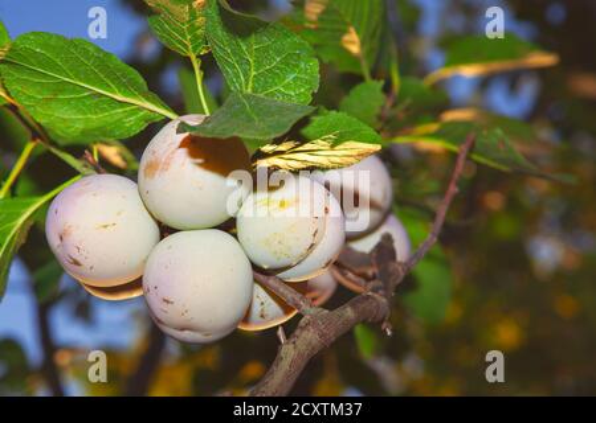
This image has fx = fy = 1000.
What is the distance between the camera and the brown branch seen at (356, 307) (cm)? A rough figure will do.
36 centimeters
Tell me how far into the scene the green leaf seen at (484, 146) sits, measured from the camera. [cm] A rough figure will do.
47 centimeters
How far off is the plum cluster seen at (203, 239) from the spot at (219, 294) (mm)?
20 millimeters
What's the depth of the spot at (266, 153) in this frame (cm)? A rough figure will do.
36 centimeters
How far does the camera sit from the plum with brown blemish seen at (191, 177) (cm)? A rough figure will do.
35 centimeters
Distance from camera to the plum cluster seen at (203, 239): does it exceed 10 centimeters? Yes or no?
yes
